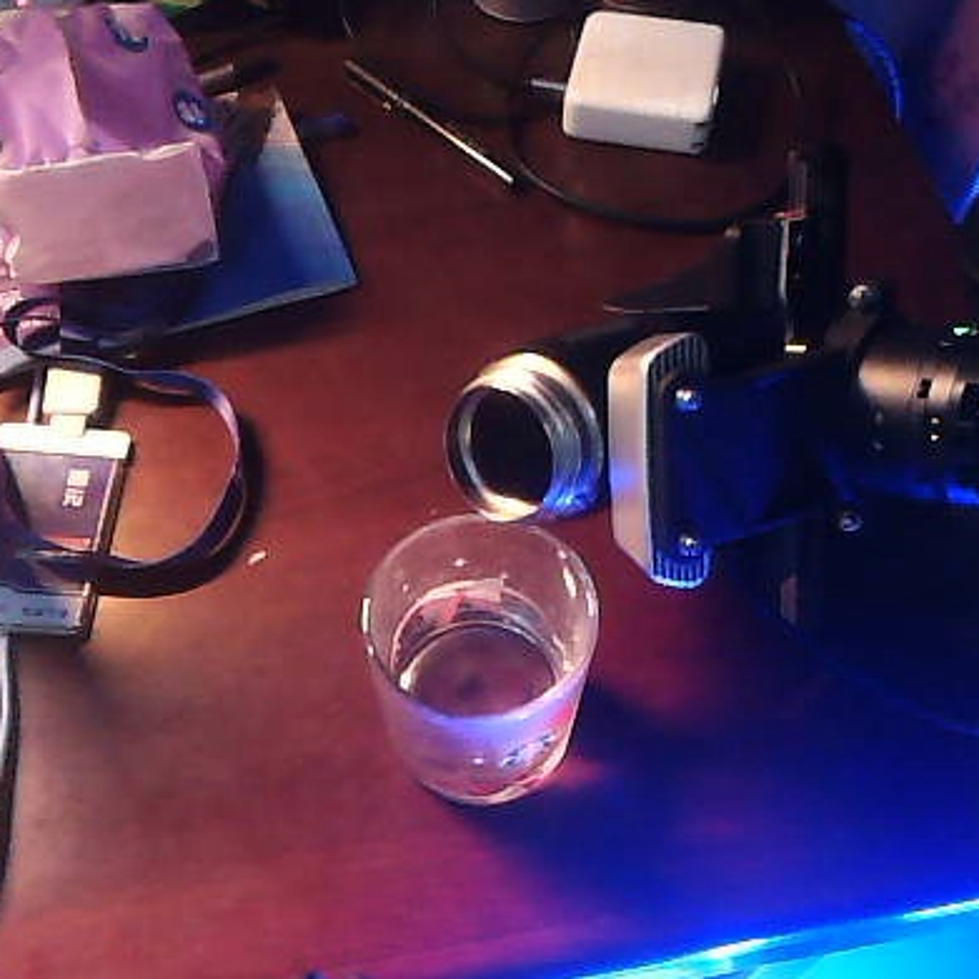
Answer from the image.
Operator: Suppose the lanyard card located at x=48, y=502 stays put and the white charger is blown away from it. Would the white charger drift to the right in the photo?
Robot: yes
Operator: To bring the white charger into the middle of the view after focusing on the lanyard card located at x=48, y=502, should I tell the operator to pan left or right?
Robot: right
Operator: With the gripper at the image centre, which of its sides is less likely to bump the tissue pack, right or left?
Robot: right
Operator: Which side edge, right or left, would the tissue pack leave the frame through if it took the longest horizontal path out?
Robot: right
